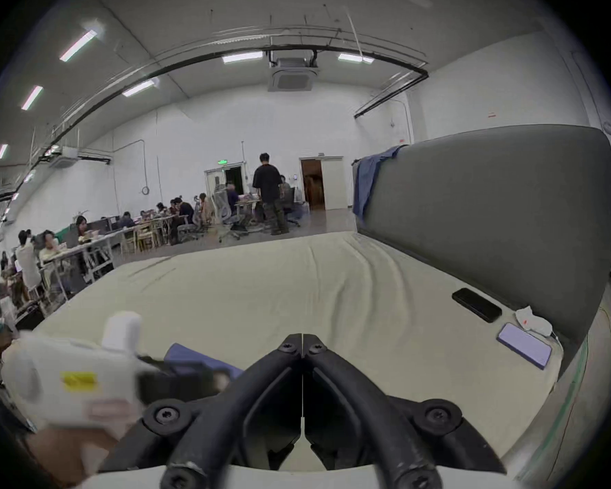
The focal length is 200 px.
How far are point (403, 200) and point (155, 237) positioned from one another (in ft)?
18.826

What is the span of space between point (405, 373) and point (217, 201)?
162.20 inches

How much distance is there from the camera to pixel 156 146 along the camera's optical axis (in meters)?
5.538

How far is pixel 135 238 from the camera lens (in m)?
3.929

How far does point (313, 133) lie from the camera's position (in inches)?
261.92

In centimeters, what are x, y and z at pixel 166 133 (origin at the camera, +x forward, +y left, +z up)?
(549.6, 531.4, 436.2)

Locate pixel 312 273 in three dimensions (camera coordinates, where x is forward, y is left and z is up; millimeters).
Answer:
(775, -28, -117)

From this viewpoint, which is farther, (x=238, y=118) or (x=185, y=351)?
(x=238, y=118)

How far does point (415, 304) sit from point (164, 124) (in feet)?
29.576

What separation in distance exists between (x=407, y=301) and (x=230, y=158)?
289.96 inches

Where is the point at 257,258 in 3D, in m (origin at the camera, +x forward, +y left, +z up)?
(1.032, 0.259, -0.077)

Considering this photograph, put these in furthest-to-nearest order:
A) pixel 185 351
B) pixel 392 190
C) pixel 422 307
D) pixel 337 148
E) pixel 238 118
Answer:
pixel 337 148 > pixel 238 118 > pixel 392 190 > pixel 422 307 > pixel 185 351

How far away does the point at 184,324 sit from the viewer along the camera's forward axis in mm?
482

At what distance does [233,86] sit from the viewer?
5.474 metres

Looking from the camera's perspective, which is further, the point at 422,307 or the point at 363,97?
the point at 363,97

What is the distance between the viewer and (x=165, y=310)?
21.73 inches

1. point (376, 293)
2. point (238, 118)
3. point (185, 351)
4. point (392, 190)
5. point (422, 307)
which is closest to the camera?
point (185, 351)

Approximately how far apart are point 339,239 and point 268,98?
7408mm

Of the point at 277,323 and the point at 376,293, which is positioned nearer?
the point at 277,323

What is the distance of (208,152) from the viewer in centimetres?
611.7

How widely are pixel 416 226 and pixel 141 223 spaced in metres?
6.063

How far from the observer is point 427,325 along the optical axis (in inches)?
15.33

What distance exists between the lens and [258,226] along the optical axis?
4712mm
